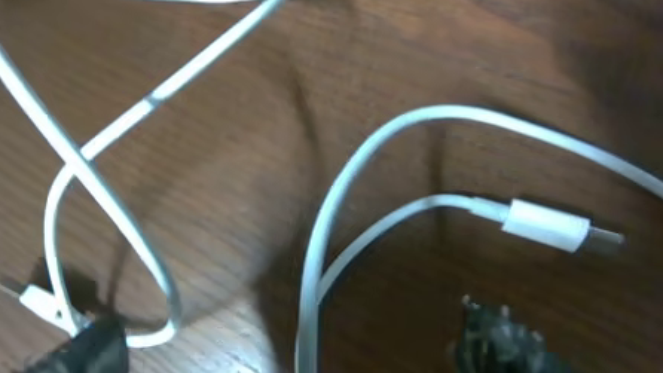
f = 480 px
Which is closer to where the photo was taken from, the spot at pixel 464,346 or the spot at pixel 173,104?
The spot at pixel 464,346

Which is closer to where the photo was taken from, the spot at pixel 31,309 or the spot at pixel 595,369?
The spot at pixel 595,369

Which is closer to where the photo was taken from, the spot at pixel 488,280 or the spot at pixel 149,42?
The spot at pixel 488,280

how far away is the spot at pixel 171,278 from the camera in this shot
About 135 millimeters

